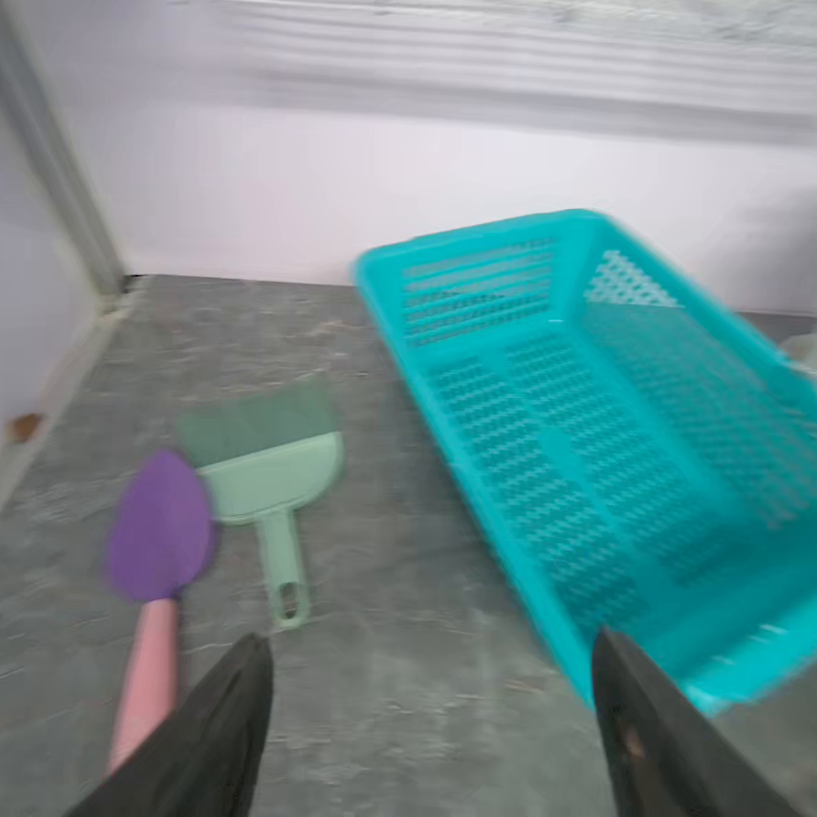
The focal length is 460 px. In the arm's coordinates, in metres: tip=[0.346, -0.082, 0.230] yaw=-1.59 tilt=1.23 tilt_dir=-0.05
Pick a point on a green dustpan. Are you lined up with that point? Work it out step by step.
Green dustpan: pixel (269, 473)
Going straight down, the gripper lands at: (390, 790)
Error right in the picture ~ -0.104 m
Error up in the picture ~ 0.183 m
Picture right, in the arm's axes = (cos(yaw), sin(yaw)) = (cos(-1.59), sin(-1.59)) = (-0.019, -1.000)
Picture up, in the arm's axes = (-sin(yaw), cos(yaw)) = (1.000, -0.019)
Move = error right * picture right + error up * picture up = -0.104 * (-0.019, -1.000) + 0.183 * (1.000, -0.019) = (0.185, 0.101) m
Goal = tip + move = (0.346, -0.082) + (0.185, 0.101) = (0.531, 0.019) m
Length of the move = sqrt(0.185**2 + 0.101**2) = 0.211 m
Lined up (within 0.02 m)? 0.211 >= 0.02, so no
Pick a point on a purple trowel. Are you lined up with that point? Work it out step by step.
Purple trowel: pixel (159, 529)
Going straight down, the gripper lands at: (390, 790)
Error right in the picture ~ -0.172 m
Error up in the picture ~ 0.136 m
Picture right, in the arm's axes = (cos(yaw), sin(yaw)) = (cos(-1.59), sin(-1.59)) = (-0.019, -1.000)
Picture up, in the arm's axes = (-sin(yaw), cos(yaw)) = (1.000, -0.019)
Move = error right * picture right + error up * picture up = -0.172 * (-0.019, -1.000) + 0.136 * (1.000, -0.019) = (0.139, 0.169) m
Goal = tip + move = (0.346, -0.082) + (0.139, 0.169) = (0.485, 0.087) m
Length of the move = sqrt(0.139**2 + 0.169**2) = 0.219 m
Lined up (within 0.02 m)? 0.219 >= 0.02, so no
